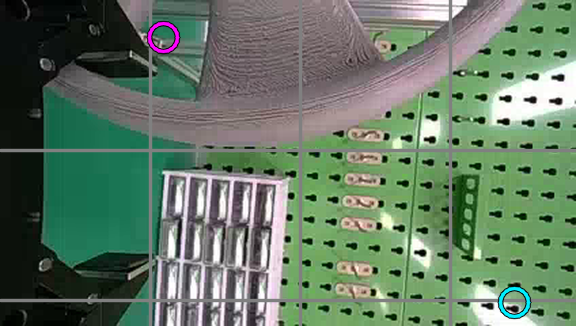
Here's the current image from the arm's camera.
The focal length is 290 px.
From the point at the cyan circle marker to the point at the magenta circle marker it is 87.7 cm.
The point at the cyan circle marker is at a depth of 61.4 cm.
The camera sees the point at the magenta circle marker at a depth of 52.1 cm.
